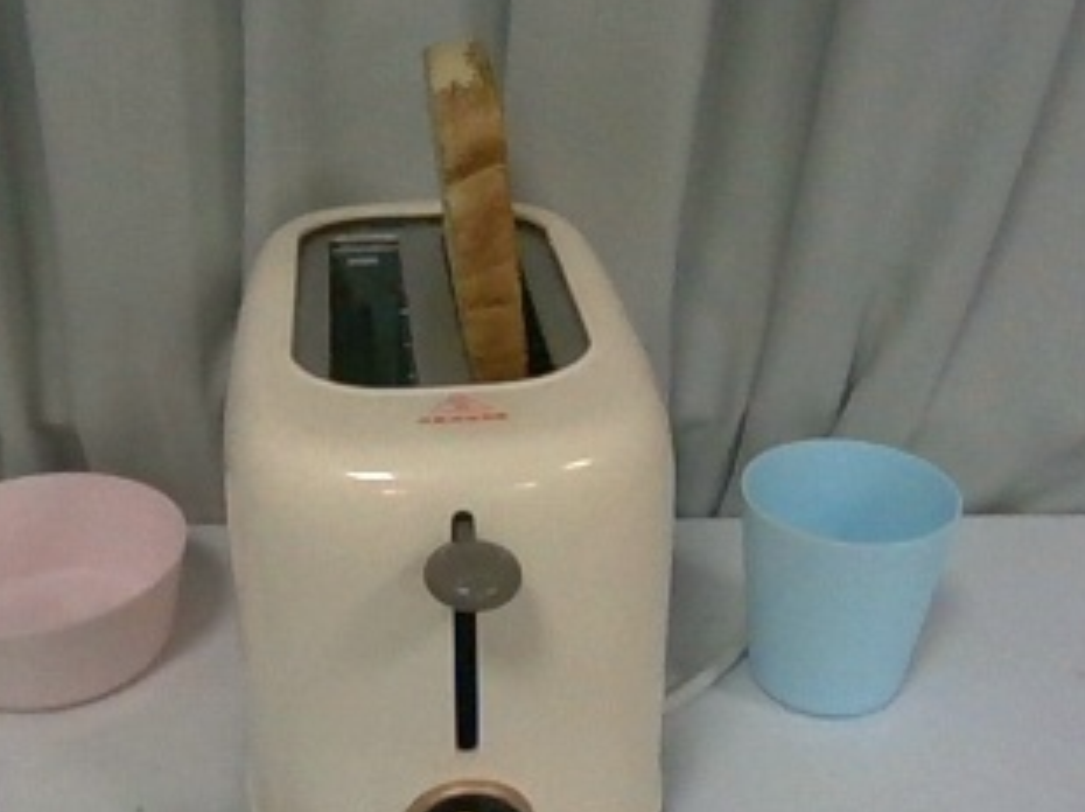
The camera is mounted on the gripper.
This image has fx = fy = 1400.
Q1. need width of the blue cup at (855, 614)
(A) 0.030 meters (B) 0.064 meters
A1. (B)

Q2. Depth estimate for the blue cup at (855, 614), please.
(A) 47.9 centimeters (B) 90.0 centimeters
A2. (A)

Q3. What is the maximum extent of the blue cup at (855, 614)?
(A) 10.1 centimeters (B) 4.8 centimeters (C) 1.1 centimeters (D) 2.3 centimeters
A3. (A)

